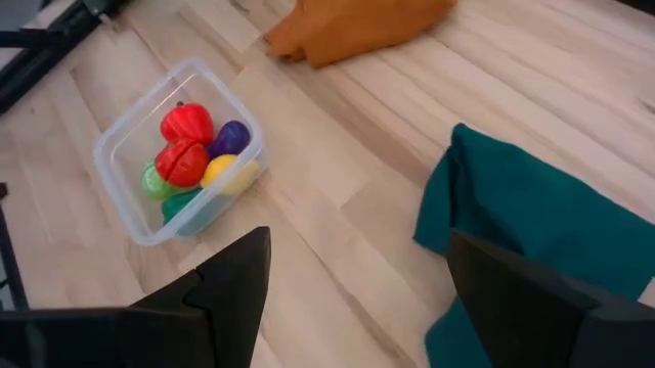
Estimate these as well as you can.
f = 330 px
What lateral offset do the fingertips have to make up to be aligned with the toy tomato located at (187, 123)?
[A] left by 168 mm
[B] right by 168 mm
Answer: [A] left by 168 mm
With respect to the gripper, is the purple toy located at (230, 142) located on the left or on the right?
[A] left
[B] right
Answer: [A] left
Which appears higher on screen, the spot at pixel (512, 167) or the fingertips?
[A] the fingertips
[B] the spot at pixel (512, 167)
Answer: [B] the spot at pixel (512, 167)
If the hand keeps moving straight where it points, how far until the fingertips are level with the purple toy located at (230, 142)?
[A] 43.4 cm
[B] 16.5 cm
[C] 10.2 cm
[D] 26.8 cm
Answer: [D] 26.8 cm
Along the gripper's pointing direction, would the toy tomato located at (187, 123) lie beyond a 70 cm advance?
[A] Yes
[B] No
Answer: [B] No
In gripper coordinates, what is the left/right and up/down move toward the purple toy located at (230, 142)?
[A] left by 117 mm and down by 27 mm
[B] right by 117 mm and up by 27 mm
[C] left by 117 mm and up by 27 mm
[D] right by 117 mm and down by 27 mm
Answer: [A] left by 117 mm and down by 27 mm
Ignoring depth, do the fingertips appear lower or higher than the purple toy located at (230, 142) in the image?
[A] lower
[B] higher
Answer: [A] lower
